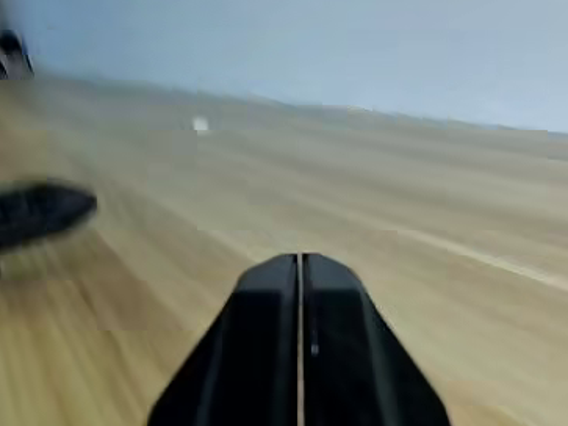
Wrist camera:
Query: What's the z-distance of the surface at (554,137) from the camera?
Result: In camera coordinates, the surface at (554,137) has a depth of 23 in.
Query: With the surface at (363,193) as zero, what's the depth of the surface at (545,52)?
Result: From the camera, the surface at (545,52) is more distant than the surface at (363,193) by 5 in.
Query: Could you estimate how far the surface at (501,207) is from the camera?
Result: The depth of the surface at (501,207) is 16 in.
Query: Looking at this photo, what's the depth of the surface at (5,198)?
Result: The surface at (5,198) appears at a camera distance of 11 in.
Query: Judging from the image, how far is the surface at (363,193) from the surface at (5,198)?
Result: The actual distance between the surface at (363,193) and the surface at (5,198) is close to 12 in.
Query: Depth check: which is nearer the camera, the surface at (191,320) or the surface at (532,111)?
Result: Of the surface at (191,320) and the surface at (532,111), the shallower in depth is the surface at (191,320).
